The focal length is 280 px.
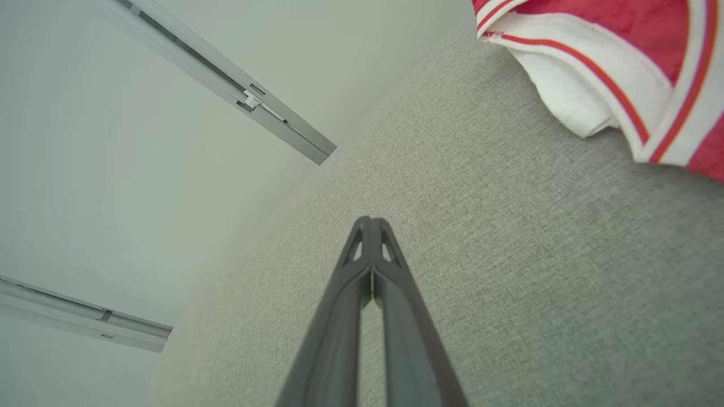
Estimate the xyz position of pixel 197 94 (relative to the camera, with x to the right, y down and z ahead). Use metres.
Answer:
(-0.362, -0.236, 0.609)

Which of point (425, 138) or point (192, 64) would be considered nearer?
point (425, 138)

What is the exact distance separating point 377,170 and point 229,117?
519 millimetres

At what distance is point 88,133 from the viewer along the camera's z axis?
1.968ft

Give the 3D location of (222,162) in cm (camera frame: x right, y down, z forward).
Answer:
(-35.4, -9.9, 70.8)

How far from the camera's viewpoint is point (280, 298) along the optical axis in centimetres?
30.8

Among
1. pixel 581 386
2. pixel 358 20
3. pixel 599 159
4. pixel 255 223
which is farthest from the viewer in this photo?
pixel 255 223

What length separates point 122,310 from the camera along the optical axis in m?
0.933

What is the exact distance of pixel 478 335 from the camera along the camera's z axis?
13.7cm

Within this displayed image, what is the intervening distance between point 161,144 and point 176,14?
28.6cm

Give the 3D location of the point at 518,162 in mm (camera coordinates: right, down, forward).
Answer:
(95, -23, 167)

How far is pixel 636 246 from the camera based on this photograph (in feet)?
0.358

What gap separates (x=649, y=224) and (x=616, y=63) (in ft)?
0.248

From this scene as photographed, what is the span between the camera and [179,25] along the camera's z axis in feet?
1.744

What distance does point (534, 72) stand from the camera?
168mm

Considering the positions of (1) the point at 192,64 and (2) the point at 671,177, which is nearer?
(2) the point at 671,177

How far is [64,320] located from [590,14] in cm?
133.0

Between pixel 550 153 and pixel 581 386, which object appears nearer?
pixel 581 386

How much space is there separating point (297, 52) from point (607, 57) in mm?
581

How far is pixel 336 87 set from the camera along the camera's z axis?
2.104ft

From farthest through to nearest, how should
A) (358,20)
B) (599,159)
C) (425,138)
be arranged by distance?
(358,20)
(425,138)
(599,159)

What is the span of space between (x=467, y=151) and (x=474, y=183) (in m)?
0.031

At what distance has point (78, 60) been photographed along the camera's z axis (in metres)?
0.519
